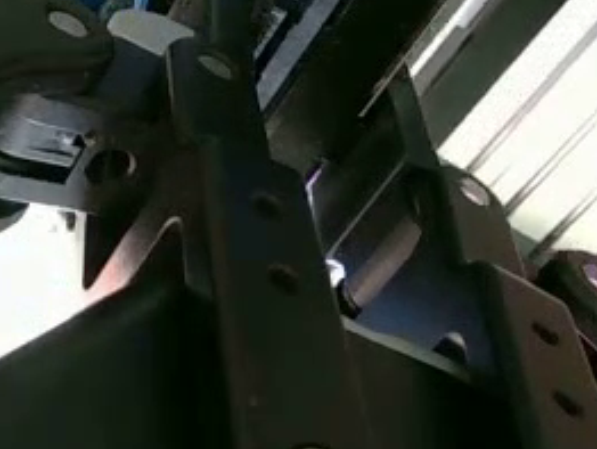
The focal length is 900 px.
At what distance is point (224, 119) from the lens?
10.5 cm

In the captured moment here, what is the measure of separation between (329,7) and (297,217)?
0.168 feet

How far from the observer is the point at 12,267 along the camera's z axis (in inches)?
23.46

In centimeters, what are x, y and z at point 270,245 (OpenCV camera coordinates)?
(-0.3, 0.2, 8.7)

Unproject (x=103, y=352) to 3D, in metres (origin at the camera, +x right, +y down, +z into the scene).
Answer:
(-0.016, 0.011, 0.077)

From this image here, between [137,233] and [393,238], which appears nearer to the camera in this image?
[137,233]

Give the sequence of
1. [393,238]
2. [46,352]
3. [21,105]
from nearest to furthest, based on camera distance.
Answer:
[46,352] → [21,105] → [393,238]

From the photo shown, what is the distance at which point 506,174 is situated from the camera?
56.8 cm

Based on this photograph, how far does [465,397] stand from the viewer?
0.095 meters

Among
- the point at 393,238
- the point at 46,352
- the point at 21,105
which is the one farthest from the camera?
the point at 393,238

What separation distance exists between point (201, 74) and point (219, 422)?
54 mm

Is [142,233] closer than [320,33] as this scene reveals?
Yes

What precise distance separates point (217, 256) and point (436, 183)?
52 millimetres

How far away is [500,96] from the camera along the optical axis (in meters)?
0.533

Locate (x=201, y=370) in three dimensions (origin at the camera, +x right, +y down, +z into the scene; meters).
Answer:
(-0.008, 0.012, 0.077)

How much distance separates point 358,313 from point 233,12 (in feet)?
0.155

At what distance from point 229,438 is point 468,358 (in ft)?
0.130

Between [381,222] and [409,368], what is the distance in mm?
42

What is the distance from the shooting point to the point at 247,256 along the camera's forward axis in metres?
0.085

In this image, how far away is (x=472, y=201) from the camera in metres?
0.125

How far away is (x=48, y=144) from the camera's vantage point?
0.110m

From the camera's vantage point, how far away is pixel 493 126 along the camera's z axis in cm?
54.5
